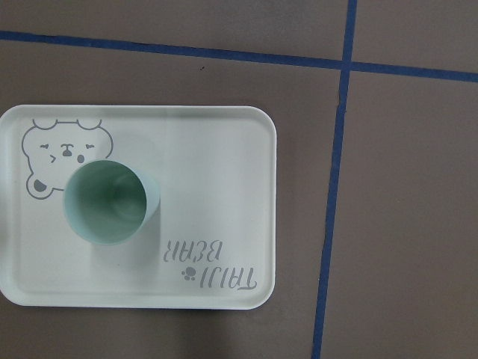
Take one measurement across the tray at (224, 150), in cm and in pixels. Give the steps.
True size ≈ 22.3 cm
Opposite edges: (136, 307), (138, 105)
Apparent size = √((138 − 136)² + (307 − 105)²) = 202 px
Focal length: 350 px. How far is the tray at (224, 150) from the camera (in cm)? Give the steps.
Distance = focal length × true size / apparent size = 350 × 22.3 / 202 = 38.6 cm
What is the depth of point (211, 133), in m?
0.384
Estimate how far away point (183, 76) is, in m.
0.386
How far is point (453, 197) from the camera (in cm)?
38.5
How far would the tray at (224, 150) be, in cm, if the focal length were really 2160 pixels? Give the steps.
Distance = focal length × true size / apparent size = 2160 × 22.3 / 202 = 238.5 cm
